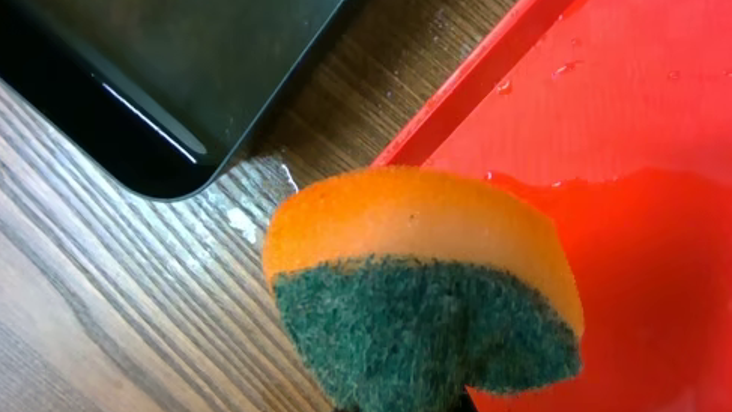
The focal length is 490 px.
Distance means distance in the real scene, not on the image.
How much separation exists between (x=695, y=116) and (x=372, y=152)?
0.117 m

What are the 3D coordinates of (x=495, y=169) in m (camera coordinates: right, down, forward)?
(0.048, -0.014, 0.179)

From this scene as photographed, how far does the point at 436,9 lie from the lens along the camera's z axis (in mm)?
175

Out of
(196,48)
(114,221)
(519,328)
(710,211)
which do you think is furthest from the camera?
(114,221)

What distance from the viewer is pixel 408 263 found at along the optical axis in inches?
2.79

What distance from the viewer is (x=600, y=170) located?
0.171 meters

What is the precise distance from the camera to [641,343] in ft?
0.591

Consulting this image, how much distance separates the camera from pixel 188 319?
0.740ft

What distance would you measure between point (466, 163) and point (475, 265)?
113mm

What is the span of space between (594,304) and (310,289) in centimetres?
14.5

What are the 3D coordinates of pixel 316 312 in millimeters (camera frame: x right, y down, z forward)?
(-7, 16, 76)

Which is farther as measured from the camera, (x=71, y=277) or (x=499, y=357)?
(x=71, y=277)

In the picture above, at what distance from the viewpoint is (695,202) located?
16.6 cm

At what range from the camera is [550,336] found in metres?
0.078

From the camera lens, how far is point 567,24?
0.164m

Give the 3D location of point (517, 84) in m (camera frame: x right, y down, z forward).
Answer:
(0.055, -0.043, 0.171)

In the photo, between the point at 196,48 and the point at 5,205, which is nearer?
the point at 196,48

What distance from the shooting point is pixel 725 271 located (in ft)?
0.551

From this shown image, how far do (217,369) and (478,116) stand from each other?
161 millimetres

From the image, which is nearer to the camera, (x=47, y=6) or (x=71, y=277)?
(x=47, y=6)

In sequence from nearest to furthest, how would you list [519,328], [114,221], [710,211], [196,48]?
[519,328] < [710,211] < [196,48] < [114,221]

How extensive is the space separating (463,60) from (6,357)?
0.259 m

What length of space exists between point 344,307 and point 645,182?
0.143m
